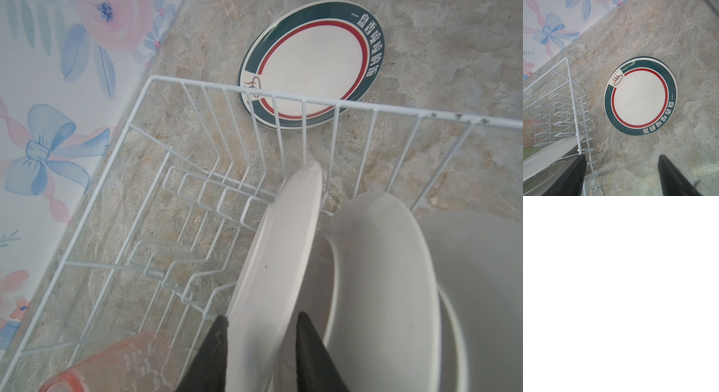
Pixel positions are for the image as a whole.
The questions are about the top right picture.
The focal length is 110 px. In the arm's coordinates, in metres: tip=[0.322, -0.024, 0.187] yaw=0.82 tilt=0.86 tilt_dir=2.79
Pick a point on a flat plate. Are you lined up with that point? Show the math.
Flat plate: at (640, 96)
Where the gripper would land, going straight down: (653, 144)
Gap right in the picture ≈ -0.019 m
Gap up in the picture ≈ 0.104 m
Picture right, in the arm's axes = (cos(yaw), sin(yaw)) = (cos(0.82), sin(0.82)) = (0.682, 0.731)
Picture up, in the arm's axes = (-sin(yaw), cos(yaw)) = (-0.731, 0.682)
Move = gap right × picture right + gap up × picture up = -0.019 × (0.682, 0.731) + 0.104 × (-0.731, 0.682) = (-0.089, 0.057) m
Target = tip + move = (0.322, -0.024) + (-0.089, 0.057) = (0.233, 0.033) m
Length of the move = √((-0.089)² + 0.057²) = 0.106 m
Lined up (within 0.02 m)? 0.106 ≥ 0.02, so no
